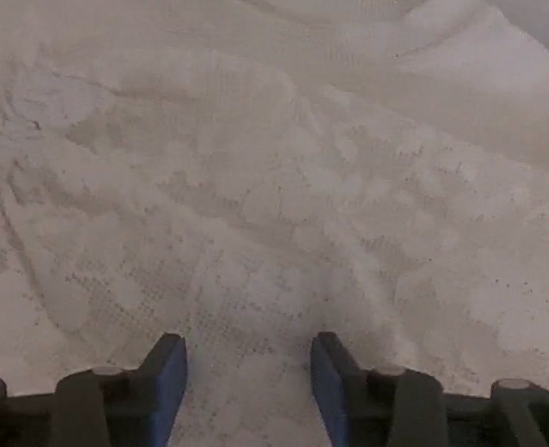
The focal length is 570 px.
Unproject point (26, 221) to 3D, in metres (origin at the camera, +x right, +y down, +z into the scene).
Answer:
(-0.071, -0.001, 0.152)

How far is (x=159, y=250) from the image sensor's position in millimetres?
145

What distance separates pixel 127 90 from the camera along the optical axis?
168 mm

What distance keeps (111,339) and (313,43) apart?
160mm

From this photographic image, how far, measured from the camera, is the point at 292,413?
0.432 ft

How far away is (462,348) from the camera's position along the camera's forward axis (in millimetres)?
141

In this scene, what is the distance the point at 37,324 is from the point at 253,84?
0.09 m

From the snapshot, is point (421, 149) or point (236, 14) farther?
point (236, 14)

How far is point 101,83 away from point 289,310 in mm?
92

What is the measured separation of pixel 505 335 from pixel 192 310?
84 millimetres

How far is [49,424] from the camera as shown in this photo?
0.08 metres

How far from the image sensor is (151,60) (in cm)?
17.0

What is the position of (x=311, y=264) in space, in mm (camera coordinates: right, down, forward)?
(9, 10, 143)

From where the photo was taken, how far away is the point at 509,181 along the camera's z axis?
16.4 centimetres

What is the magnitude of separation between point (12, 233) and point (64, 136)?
34 mm

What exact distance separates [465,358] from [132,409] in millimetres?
88

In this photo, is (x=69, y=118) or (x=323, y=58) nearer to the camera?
(x=69, y=118)

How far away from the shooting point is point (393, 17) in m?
0.25

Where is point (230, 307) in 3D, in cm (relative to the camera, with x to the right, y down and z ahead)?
(-1.1, 2.1, 13.9)

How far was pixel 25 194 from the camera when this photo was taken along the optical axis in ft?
0.51

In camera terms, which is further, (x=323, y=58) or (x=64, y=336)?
(x=323, y=58)
